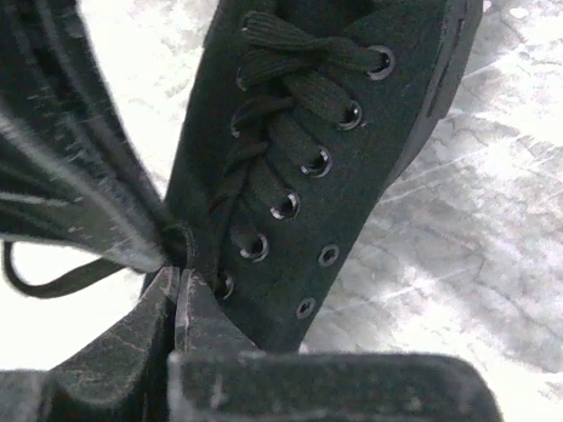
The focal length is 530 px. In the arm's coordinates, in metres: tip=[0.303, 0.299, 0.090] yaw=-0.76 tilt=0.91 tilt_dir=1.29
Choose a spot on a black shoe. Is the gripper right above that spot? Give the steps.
Black shoe: at (343, 27)
Going straight down, the gripper lands at: (223, 268)
Gap right in the image: about 0.034 m
Gap up in the image: about 0.073 m
Image right, in the arm's axes = (cos(yaw), sin(yaw)) = (cos(-0.76), sin(-0.76)) = (0.725, -0.689)
Image up, in the arm's axes = (-sin(yaw), cos(yaw)) = (0.689, 0.725)
Move = gap right * image right + gap up * image up = 0.034 * (0.725, -0.689) + 0.073 * (0.689, 0.725) = (0.075, 0.029) m
Target = tip + move = (0.303, 0.299) + (0.075, 0.029) = (0.378, 0.328) m
Distance to move = sqrt(0.075^2 + 0.029^2) = 0.080 m
Lined up (within 0.02 m)? 0.080 >= 0.02, so no
